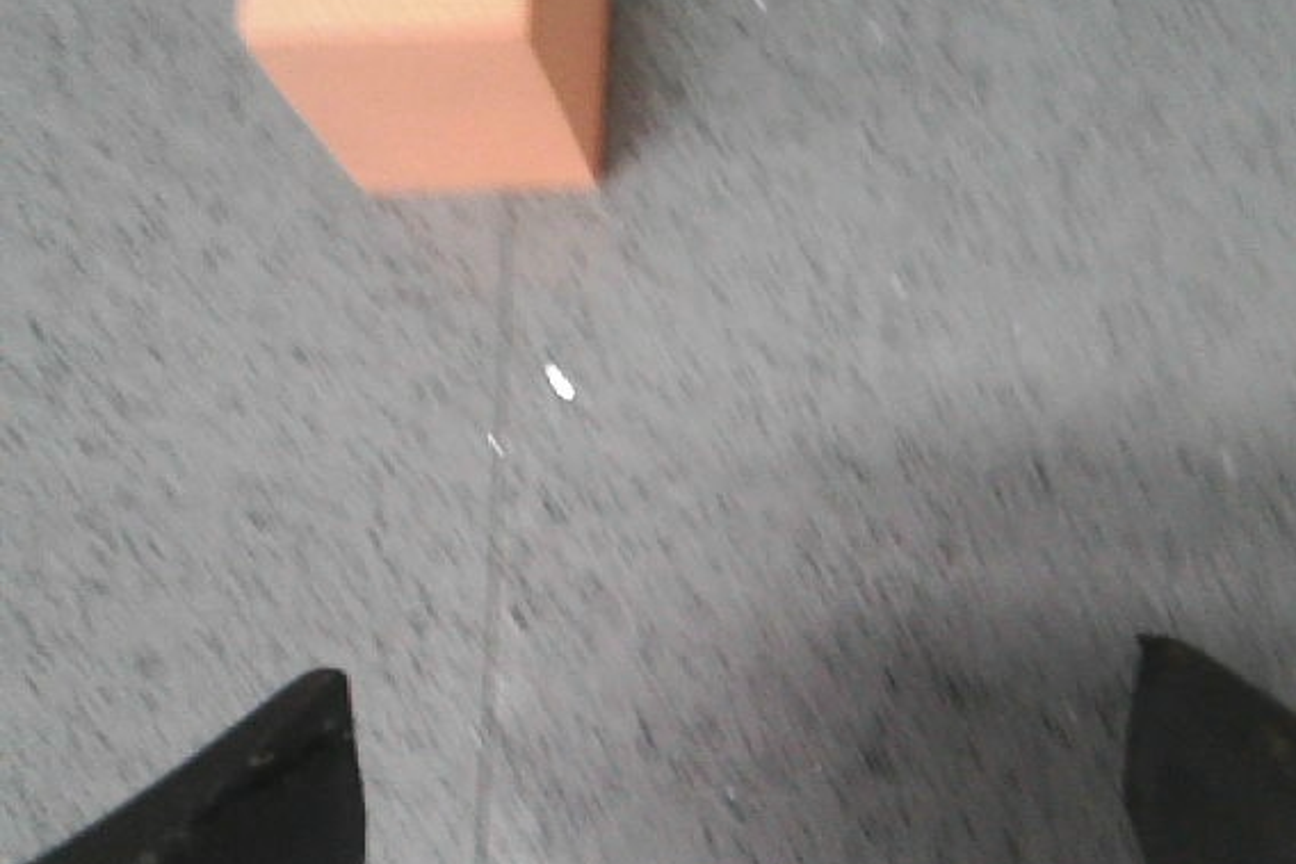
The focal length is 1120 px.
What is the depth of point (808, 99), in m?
0.286
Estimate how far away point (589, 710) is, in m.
0.246
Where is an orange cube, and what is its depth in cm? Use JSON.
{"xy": [434, 39], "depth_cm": 22.8}
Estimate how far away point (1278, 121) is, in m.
0.272
